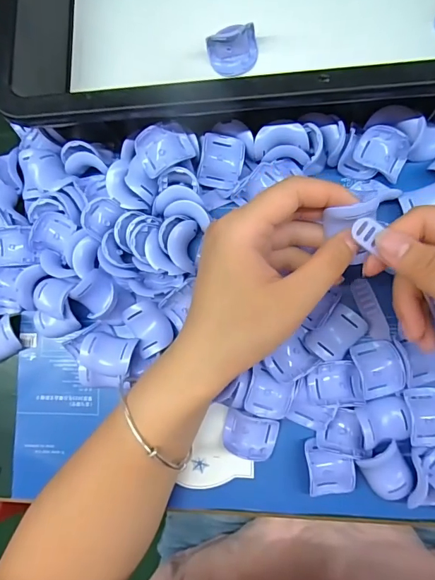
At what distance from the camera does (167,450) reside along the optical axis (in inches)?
9.76

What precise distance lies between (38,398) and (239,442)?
0.162 meters

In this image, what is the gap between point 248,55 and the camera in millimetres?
323

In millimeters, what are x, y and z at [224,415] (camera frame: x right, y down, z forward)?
(5, 92, 308)

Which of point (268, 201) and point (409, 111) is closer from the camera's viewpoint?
point (268, 201)

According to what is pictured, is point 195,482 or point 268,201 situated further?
point 195,482

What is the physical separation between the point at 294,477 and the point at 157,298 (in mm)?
161

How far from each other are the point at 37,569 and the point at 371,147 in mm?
349

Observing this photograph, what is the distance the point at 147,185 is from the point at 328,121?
134 mm

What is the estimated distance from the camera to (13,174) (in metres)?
0.334

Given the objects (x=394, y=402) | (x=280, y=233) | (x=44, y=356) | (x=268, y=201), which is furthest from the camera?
(x=44, y=356)

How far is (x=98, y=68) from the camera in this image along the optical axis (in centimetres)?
34.5

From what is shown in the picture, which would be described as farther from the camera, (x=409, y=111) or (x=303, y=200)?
(x=409, y=111)

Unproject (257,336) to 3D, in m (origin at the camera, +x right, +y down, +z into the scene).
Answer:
(0.021, 0.025, 0.219)

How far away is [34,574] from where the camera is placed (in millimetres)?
248

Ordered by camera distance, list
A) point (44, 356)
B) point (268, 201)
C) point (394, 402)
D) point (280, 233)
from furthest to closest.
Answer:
point (44, 356), point (394, 402), point (280, 233), point (268, 201)

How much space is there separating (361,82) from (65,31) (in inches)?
9.81

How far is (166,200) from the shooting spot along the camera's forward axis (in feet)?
0.989

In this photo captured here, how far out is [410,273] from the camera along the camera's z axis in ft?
0.696

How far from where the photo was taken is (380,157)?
0.301m

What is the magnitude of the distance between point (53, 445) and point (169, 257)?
0.174 metres

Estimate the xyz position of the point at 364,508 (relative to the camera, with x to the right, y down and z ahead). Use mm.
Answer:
(102, 152, 291)

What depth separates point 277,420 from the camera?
29.4 centimetres
